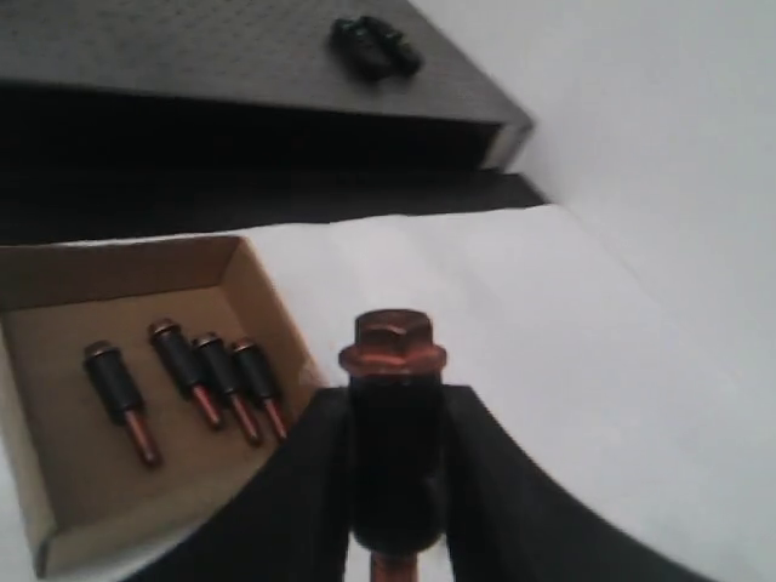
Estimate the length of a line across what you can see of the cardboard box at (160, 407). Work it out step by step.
True size: about 16.4 cm
Opposite edges: (122, 245), (188, 523)
Size in pixels = sqrt((188 - 122)^2 + (523 - 245)^2) = 286 px
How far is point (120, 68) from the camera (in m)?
0.476
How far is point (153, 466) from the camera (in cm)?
32.0
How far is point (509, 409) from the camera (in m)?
0.465
